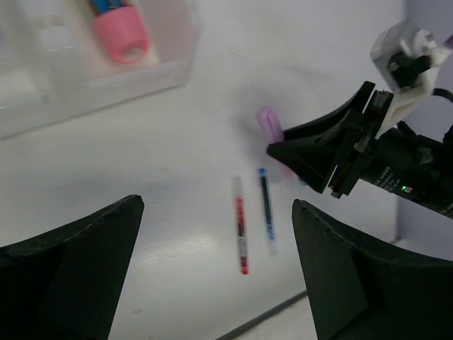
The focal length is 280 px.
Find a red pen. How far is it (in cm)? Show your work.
Location: (241, 234)
Edge pixels: (237, 176), (245, 274)
Apparent size = sqrt((245 - 237)^2 + (274 - 176)^2) = 98 px
Real size ≈ 14.3 cm
Distance from the camera = focal length * real size / apparent size = 280 * 14.3 / 98 = 40.9 cm
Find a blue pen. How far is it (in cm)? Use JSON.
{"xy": [267, 212], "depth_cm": 42.2}
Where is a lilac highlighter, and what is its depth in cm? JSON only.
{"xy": [269, 122], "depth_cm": 32.1}
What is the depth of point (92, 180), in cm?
26.7
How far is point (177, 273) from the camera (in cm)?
33.2
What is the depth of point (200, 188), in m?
0.346
